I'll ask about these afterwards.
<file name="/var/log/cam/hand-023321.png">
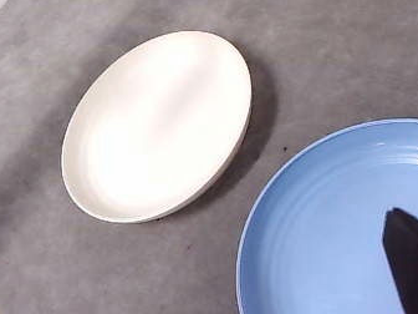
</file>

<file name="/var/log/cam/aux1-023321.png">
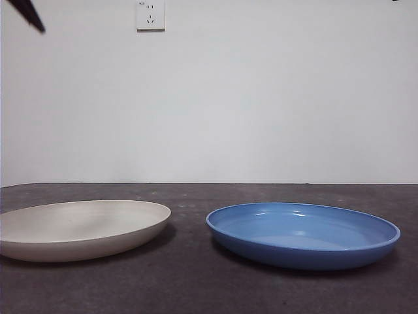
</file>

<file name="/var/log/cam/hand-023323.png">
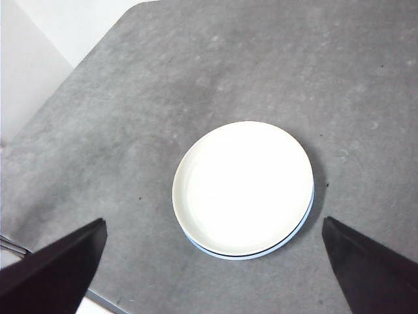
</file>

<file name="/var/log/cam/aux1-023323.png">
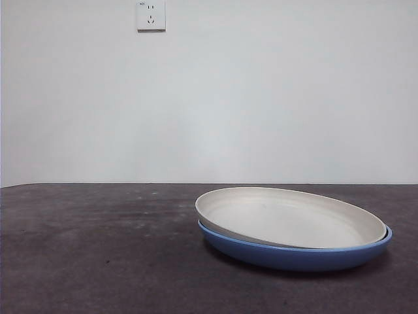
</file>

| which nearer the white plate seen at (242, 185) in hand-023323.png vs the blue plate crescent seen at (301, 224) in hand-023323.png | The blue plate crescent |
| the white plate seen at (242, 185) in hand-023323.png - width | 20.2 centimetres |
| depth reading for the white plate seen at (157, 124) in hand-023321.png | 53.1 centimetres |
